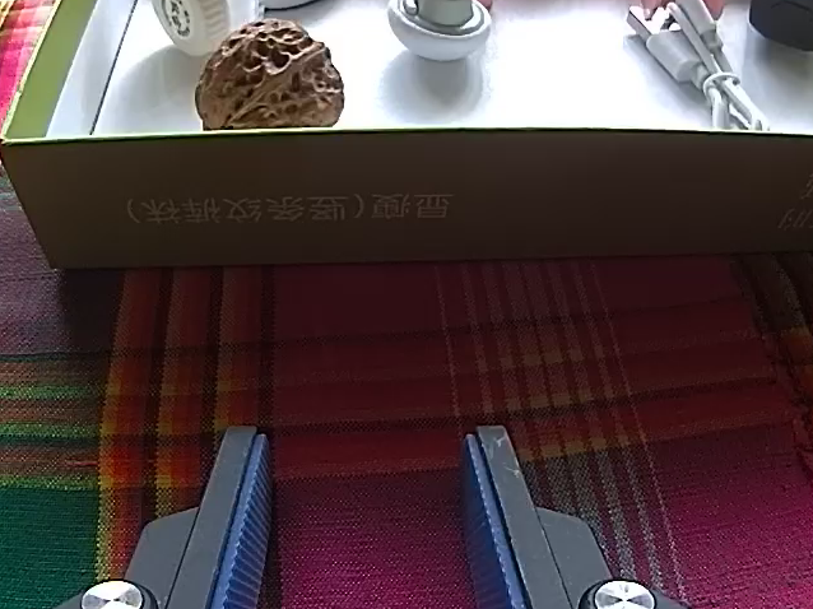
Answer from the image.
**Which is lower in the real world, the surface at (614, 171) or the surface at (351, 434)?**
The surface at (351, 434).

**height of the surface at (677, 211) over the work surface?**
Approximately 1.7 cm.

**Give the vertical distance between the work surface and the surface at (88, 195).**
Approximately 2.4 cm.

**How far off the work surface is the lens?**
Approximately 12.2 cm.

